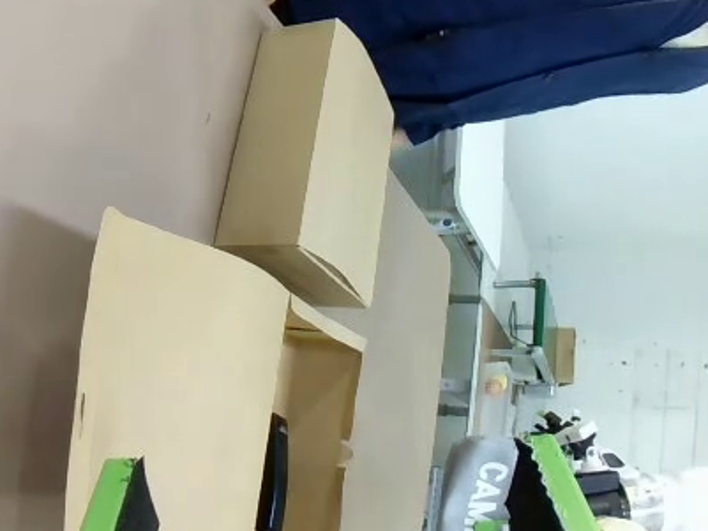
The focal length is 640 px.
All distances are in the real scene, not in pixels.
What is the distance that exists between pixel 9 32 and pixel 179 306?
20.8cm

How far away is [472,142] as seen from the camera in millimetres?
1594

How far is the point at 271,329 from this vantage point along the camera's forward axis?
18.82 inches

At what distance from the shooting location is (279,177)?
0.548 metres

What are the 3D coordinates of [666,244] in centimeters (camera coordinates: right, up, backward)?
(188.1, 14.5, -354.9)

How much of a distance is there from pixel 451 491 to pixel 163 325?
42.0 cm

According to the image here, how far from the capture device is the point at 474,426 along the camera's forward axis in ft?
6.929

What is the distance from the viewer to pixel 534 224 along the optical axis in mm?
3684

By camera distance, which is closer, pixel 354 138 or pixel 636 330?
pixel 354 138

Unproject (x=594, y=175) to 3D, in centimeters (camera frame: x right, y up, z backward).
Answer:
(124.3, 47.1, -314.1)

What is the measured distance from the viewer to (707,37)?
74.2 centimetres

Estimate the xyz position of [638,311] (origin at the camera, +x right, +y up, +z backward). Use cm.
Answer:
(166.2, -24.9, -348.9)

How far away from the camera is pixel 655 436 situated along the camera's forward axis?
3.210 meters

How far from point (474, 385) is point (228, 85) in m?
1.725

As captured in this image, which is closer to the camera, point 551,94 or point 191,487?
point 191,487

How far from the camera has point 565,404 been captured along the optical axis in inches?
136.68

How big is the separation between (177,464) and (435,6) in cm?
65.2

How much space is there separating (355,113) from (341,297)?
0.610 feet

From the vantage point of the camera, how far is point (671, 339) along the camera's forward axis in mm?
3355

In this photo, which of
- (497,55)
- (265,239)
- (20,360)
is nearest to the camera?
(20,360)

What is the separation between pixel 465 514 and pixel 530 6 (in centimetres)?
61.2

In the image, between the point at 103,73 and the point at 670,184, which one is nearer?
the point at 103,73

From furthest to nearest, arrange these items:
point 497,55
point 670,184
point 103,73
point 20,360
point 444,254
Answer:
1. point 670,184
2. point 444,254
3. point 497,55
4. point 103,73
5. point 20,360
